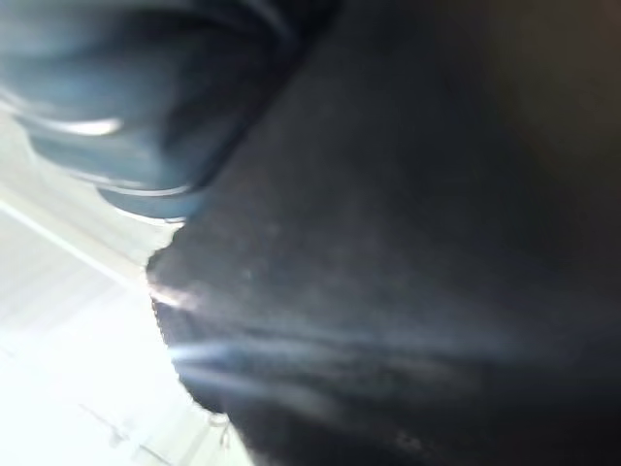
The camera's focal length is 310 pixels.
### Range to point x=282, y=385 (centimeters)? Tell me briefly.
The camera is separated from point x=282, y=385 by 6 cm.

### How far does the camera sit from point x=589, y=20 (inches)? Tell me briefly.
The z-distance from the camera to point x=589, y=20 is 2 in.

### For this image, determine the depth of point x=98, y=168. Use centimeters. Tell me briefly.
Point x=98, y=168 appears at a camera distance of 7 cm.

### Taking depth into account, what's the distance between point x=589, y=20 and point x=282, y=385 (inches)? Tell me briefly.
The 3D distance between point x=589, y=20 and point x=282, y=385 comes to 3 in.

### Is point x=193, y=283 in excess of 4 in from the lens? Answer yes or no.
No.

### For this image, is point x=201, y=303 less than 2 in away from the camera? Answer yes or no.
No.

